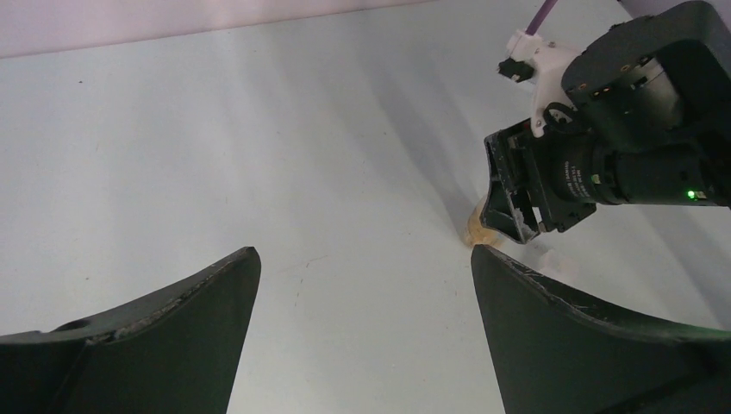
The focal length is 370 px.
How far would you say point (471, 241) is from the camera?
459mm

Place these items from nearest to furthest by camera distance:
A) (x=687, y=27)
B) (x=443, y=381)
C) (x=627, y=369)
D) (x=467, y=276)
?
(x=627, y=369) < (x=687, y=27) < (x=443, y=381) < (x=467, y=276)

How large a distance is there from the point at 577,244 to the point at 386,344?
0.287 metres

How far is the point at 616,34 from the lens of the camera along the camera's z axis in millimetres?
208

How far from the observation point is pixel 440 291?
17.08 inches

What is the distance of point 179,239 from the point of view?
418 mm

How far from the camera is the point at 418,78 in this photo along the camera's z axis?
575 mm

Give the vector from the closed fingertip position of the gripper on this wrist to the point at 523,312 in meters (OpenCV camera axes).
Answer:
(0.043, 0.009, -0.050)

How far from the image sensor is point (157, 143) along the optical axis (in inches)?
18.31

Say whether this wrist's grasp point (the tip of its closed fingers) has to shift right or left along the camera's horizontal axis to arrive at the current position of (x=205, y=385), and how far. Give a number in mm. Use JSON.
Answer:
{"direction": "left", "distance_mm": 45}

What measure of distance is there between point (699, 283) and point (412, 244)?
392mm

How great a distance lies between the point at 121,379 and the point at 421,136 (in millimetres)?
492

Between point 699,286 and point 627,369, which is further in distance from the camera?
point 699,286

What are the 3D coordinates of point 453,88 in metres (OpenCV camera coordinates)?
(0.133, -0.185, 0.575)

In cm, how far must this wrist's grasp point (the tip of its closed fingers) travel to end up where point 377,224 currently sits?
31.0

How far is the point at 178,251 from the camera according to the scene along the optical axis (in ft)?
1.351

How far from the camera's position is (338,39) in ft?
1.932

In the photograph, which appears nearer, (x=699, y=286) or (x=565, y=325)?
(x=565, y=325)

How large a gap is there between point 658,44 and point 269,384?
0.400 metres

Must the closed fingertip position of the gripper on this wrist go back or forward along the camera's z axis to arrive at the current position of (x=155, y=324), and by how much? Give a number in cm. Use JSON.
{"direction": "back", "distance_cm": 7.0}

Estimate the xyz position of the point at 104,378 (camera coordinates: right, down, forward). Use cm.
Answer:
(-4.6, 3.0, 6.4)

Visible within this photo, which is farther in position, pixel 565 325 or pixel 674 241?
pixel 674 241

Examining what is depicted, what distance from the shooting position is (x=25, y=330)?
35.9cm

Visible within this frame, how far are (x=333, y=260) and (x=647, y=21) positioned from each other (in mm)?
343

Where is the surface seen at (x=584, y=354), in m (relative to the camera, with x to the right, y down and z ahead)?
(0.042, 0.028, 0.071)

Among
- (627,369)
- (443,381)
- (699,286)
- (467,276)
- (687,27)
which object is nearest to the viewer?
(627,369)

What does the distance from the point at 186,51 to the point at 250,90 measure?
0.383 feet
